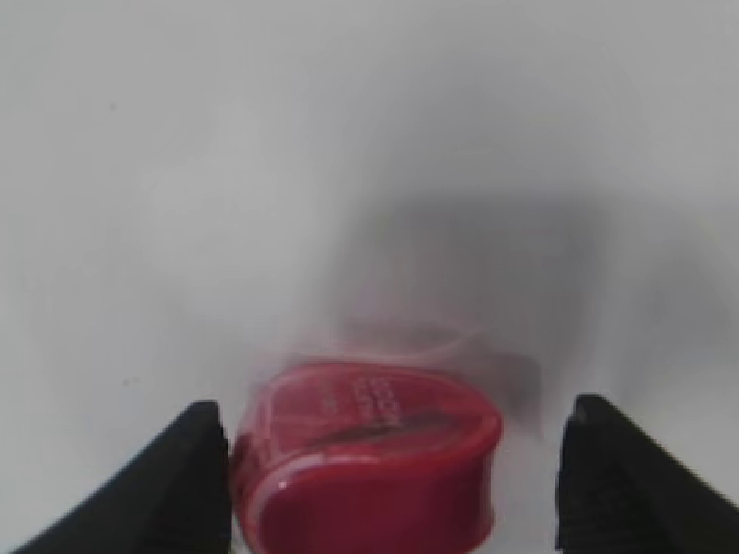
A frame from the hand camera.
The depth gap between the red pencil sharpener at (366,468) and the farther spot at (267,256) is 2.9 cm.
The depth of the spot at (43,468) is 14.7 cm.
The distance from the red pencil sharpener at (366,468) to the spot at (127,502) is 3.1 cm.
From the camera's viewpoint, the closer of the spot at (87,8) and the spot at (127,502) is the spot at (127,502).
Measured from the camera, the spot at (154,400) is 14.1 cm away.
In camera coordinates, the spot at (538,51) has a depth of 12.0 cm.
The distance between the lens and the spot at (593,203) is 12.5 cm.
